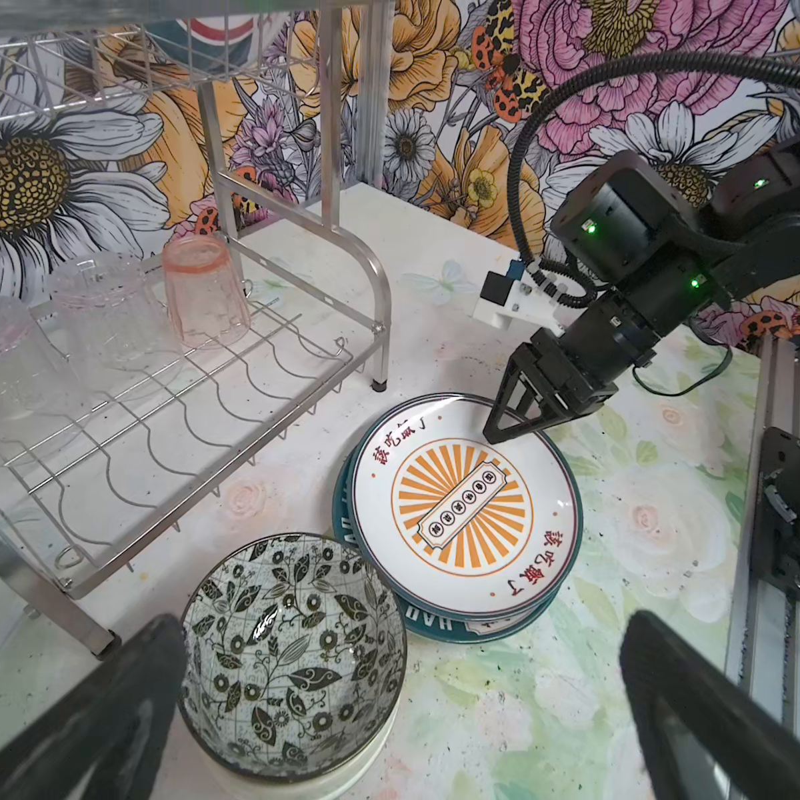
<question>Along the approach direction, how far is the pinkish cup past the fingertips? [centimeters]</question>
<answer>33.4 cm</answer>
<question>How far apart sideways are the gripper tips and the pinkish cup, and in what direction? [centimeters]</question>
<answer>left: 17.4 cm</answer>
